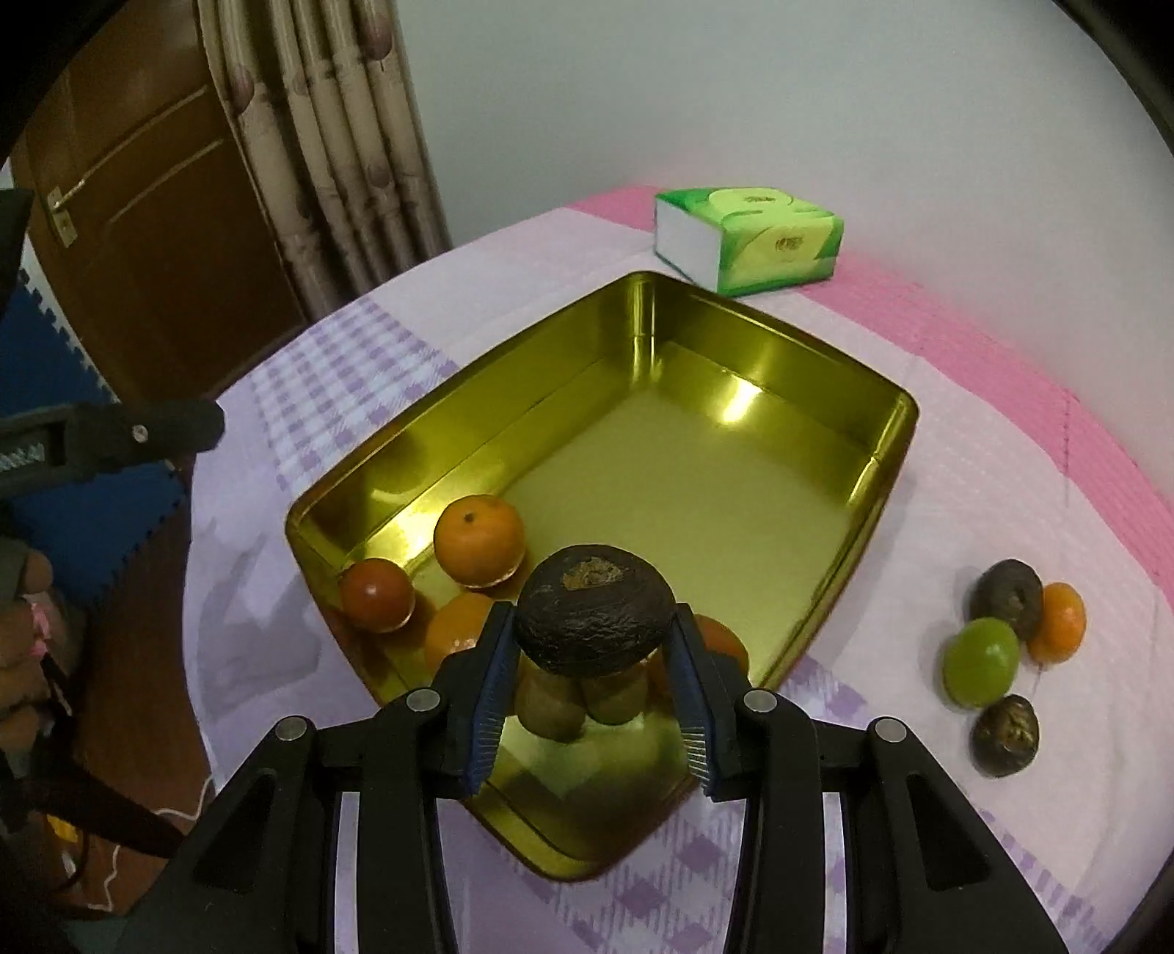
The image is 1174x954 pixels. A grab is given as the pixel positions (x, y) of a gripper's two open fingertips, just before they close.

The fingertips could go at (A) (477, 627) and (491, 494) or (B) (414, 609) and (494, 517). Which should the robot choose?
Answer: A

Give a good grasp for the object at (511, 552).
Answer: [[407, 545], [580, 556]]

